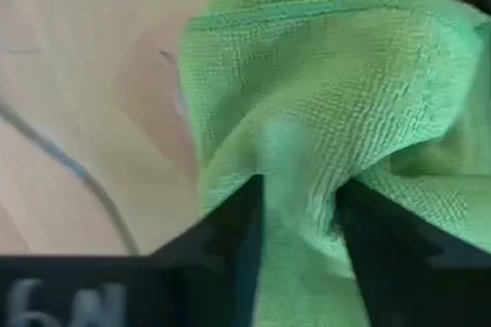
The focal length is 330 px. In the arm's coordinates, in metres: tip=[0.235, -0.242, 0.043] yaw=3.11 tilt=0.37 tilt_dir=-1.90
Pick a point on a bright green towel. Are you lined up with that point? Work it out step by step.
Bright green towel: at (354, 114)
Where the gripper would land: (306, 200)
Error right in the image ≈ 0.011 m
Error up in the image ≈ 0.026 m
Image right, in the arm's axes = (cos(yaw), sin(yaw)) = (cos(3.11), sin(3.11)) = (-1.000, 0.032)
Image up, in the arm's axes = (-sin(yaw), cos(yaw)) = (-0.032, -1.000)
Move = error right × image right + error up × image up = 0.011 × (-1.000, 0.032) + 0.026 × (-0.032, -1.000) = (-0.012, -0.026) m
Goal = tip + move = (0.235, -0.242) + (-0.012, -0.026) = (0.223, -0.268) m
Distance to move = √((-0.012)² + (-0.026)²) = 0.029 m
Lined up (within 0.02 m)? 0.029 ≥ 0.02, so no
